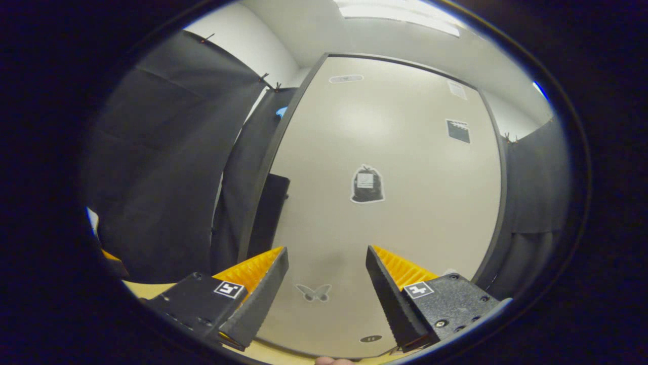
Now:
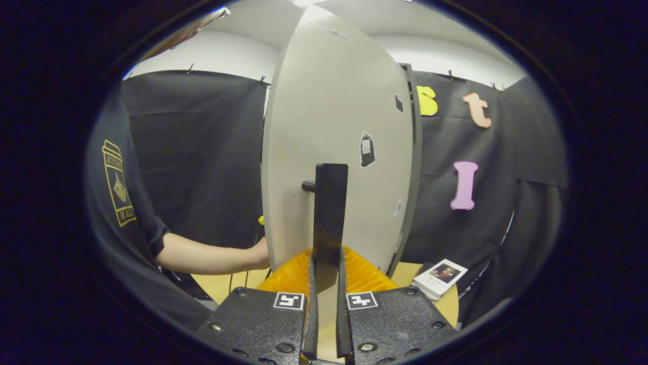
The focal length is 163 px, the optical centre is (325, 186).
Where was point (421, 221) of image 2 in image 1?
hidden
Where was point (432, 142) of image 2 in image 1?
hidden
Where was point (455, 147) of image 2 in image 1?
hidden
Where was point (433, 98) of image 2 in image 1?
hidden
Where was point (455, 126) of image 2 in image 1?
hidden
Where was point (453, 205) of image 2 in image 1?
hidden
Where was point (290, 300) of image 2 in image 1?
on the gripper
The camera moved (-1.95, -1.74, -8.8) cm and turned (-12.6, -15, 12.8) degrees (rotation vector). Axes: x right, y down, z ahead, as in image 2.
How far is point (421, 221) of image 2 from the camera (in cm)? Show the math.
In image 1: hidden, so can't triangulate
Depth ≈ 69.7 cm
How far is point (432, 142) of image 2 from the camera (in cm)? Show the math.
In image 1: hidden, so can't triangulate
Depth ≈ 66.3 cm
